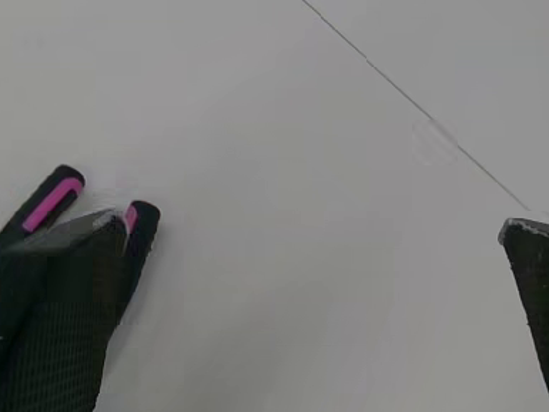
The camera depth at the surface at (13, 338) is 6.0cm.
The distance between the lens and the surface at (213, 241) is 23.1cm.
As the crow flies, the surface at (89, 203) to the surface at (83, 154) is 2.2cm.
